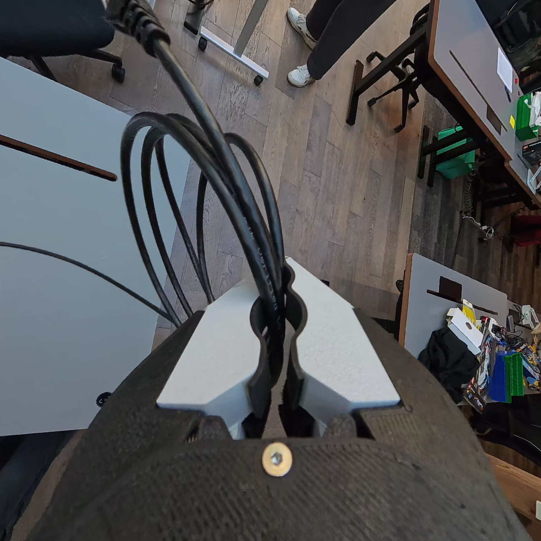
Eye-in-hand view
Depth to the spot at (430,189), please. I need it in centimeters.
The spot at (430,189) sits about 269.1 cm away.
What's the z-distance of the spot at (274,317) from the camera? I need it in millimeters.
Around 106 mm.
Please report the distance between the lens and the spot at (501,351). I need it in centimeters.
156.1 cm from the camera.
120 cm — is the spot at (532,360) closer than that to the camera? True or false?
false
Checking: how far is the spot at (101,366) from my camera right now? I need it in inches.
The camera is 23.8 in from the spot at (101,366).
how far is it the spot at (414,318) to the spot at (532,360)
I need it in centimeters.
That's roughly 152.1 cm.
